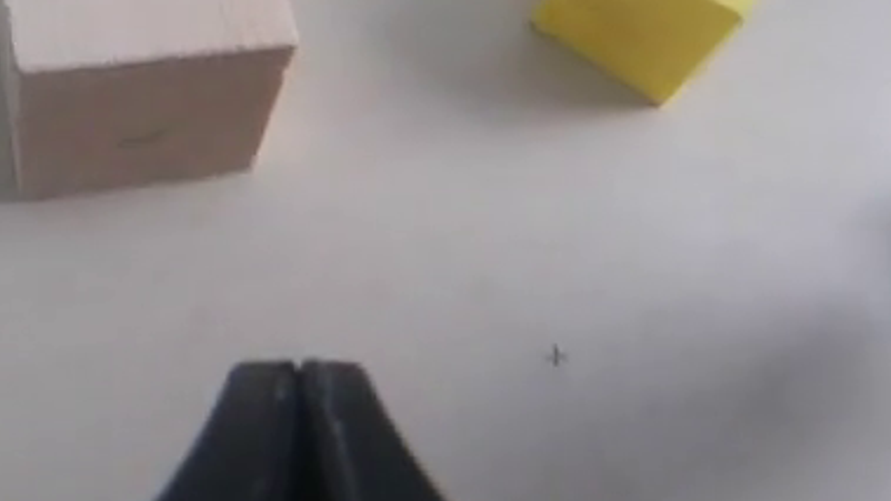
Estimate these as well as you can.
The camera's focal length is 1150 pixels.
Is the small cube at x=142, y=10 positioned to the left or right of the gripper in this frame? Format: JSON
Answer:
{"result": "left"}
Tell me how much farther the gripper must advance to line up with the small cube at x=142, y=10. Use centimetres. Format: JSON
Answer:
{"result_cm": 21.6}
